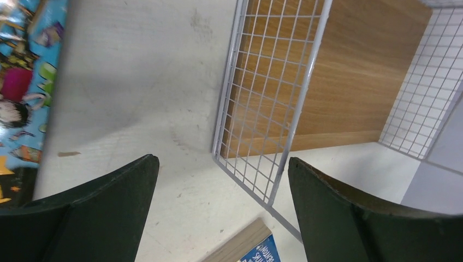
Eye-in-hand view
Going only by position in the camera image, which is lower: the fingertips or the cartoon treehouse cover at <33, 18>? the fingertips
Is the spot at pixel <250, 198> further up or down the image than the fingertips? down
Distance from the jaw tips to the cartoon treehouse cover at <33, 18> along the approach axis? approx. 3.1 cm
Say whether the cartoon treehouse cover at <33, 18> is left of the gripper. yes
